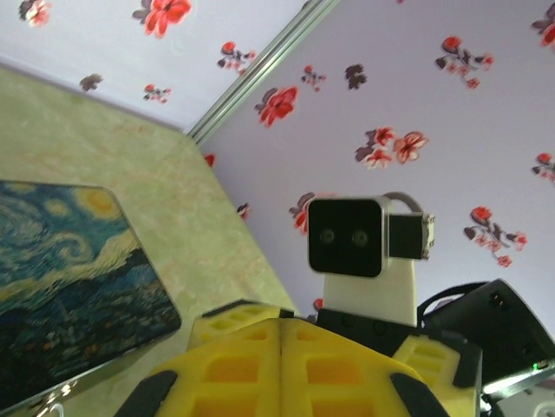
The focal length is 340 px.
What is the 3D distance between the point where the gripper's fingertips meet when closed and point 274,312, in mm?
74

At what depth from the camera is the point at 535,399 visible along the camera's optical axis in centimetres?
25.3

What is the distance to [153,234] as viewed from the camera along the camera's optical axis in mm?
523

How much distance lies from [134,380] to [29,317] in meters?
0.159

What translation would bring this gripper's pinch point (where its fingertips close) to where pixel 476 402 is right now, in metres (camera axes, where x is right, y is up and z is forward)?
(0.058, -0.028, 0.005)

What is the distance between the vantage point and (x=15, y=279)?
242mm

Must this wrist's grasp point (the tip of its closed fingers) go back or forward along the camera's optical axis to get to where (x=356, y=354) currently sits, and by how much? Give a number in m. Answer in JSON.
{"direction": "back", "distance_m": 0.026}

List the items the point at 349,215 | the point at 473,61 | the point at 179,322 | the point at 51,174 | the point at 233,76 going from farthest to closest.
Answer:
the point at 233,76
the point at 473,61
the point at 51,174
the point at 179,322
the point at 349,215

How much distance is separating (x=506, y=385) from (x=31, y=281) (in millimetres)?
327

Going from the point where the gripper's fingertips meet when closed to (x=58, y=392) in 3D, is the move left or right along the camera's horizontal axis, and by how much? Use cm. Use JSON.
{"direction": "left", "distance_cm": 14.8}

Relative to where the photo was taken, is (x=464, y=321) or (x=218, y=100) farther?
(x=218, y=100)

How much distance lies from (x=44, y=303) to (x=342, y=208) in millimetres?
227

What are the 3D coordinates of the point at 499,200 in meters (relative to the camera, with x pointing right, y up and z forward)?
(0.413, 0.015, 0.627)

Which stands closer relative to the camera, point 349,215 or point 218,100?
point 349,215

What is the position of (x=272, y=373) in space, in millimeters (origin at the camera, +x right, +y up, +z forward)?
(-1, -30, 63)

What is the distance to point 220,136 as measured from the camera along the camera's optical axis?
0.902m

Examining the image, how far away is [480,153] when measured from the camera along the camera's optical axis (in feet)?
2.111

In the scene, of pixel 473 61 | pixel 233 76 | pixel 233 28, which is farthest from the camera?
pixel 233 76

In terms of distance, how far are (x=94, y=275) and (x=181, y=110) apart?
0.611 metres

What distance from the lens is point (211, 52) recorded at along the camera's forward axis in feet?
2.403

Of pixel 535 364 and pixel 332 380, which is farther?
pixel 535 364

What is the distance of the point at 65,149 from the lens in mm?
495

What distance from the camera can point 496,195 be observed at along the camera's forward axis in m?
0.630

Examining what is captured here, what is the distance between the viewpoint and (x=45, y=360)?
224mm

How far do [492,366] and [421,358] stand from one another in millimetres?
116

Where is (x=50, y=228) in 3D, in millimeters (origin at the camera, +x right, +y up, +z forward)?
(-195, -17, 291)

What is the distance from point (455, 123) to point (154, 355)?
0.655 m
